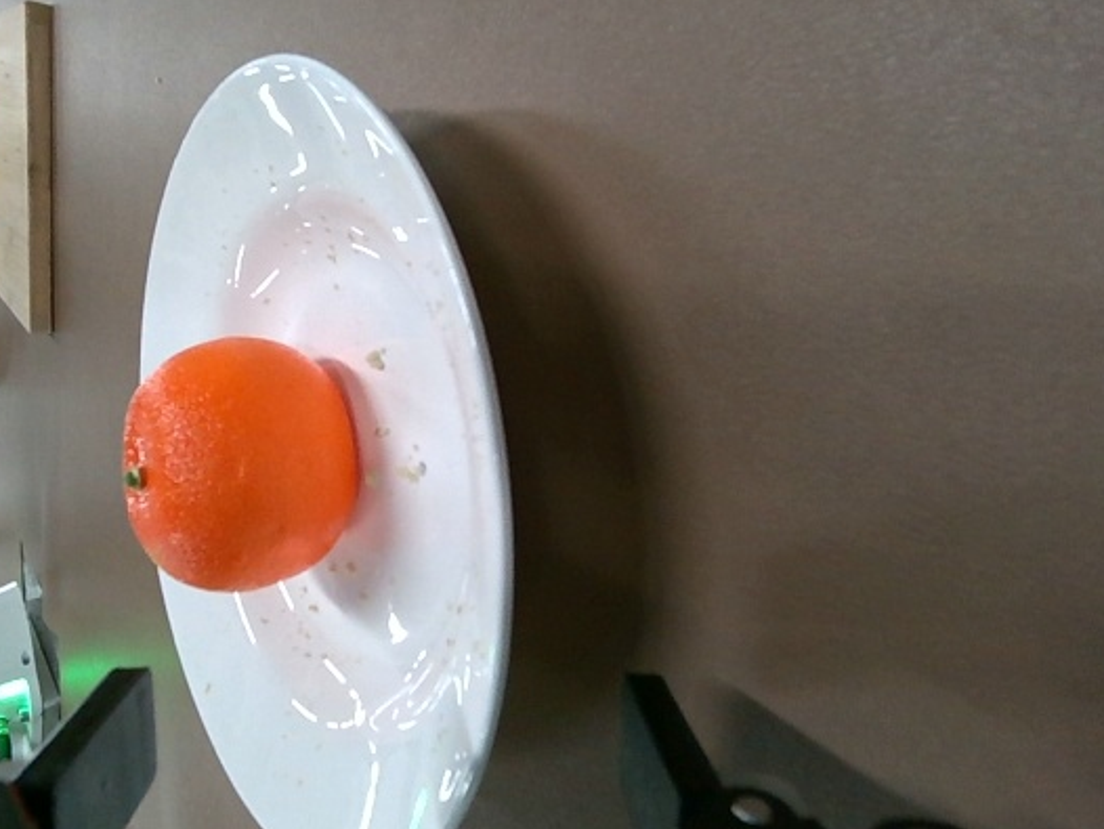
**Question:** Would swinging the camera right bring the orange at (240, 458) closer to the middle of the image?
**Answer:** no

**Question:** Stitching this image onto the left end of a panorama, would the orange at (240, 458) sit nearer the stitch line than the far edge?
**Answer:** no

